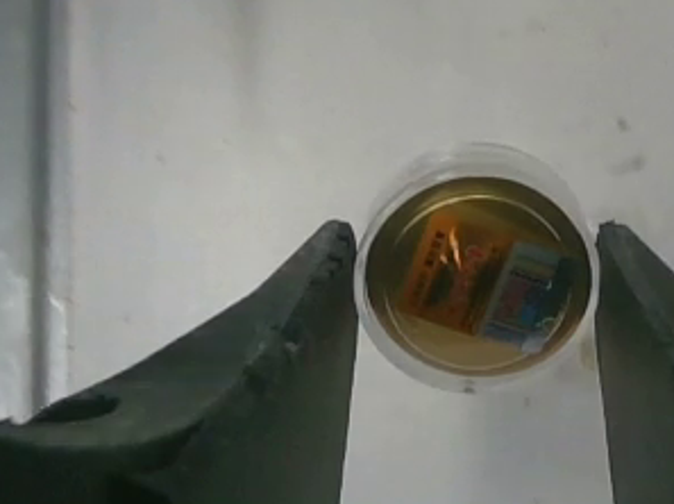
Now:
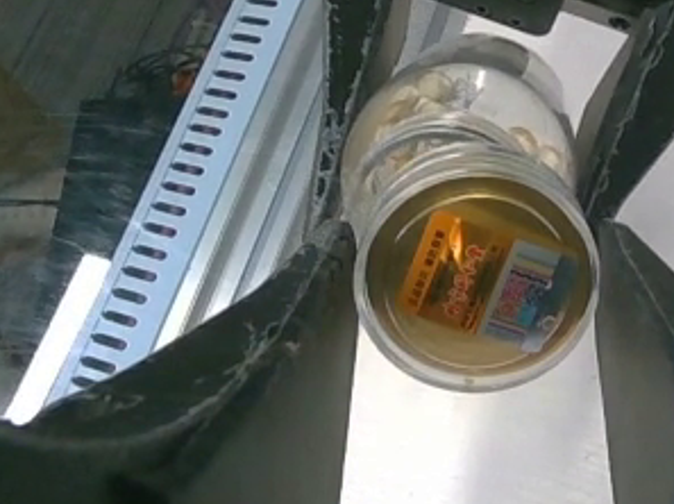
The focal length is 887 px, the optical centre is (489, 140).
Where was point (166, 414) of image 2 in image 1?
on the gripper
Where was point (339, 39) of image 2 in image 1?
moved
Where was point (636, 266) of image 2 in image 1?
on the gripper
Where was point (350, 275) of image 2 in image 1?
on the gripper
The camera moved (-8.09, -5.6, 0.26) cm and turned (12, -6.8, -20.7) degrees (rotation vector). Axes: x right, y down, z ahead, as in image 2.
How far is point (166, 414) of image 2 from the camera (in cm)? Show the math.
In image 1: it moves with the camera, so can't triangulate
Depth ≈ 7.2 cm
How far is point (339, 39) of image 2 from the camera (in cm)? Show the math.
In image 1: it moved, so can't triangulate
Depth ≈ 18.9 cm
